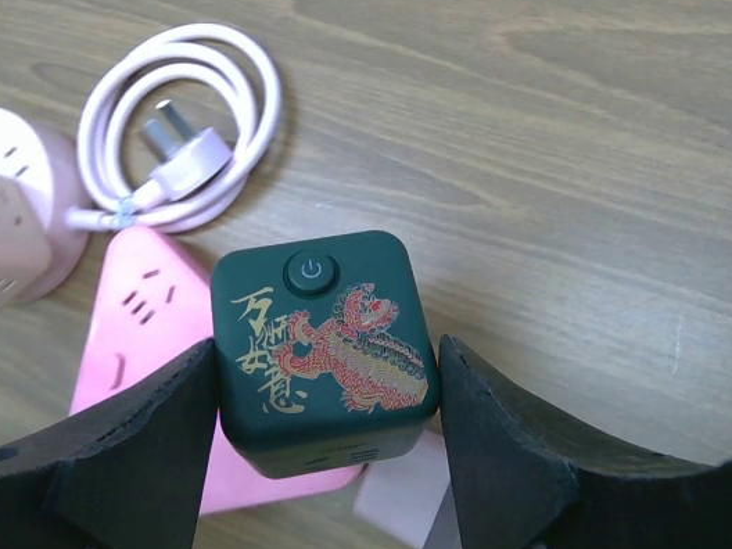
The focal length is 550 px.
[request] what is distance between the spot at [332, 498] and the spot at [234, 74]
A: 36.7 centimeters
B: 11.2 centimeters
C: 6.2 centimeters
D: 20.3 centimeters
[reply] D
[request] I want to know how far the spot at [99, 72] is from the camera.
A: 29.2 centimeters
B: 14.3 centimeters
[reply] A
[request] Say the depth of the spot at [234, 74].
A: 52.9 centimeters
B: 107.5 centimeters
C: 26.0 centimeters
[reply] C
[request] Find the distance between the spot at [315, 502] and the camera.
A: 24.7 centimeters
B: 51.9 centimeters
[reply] A
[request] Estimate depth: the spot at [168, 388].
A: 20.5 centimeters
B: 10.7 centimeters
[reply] B
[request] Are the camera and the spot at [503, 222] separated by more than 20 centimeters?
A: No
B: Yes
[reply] B
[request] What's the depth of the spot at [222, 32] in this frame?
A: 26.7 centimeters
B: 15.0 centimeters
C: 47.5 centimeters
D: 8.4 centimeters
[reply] A
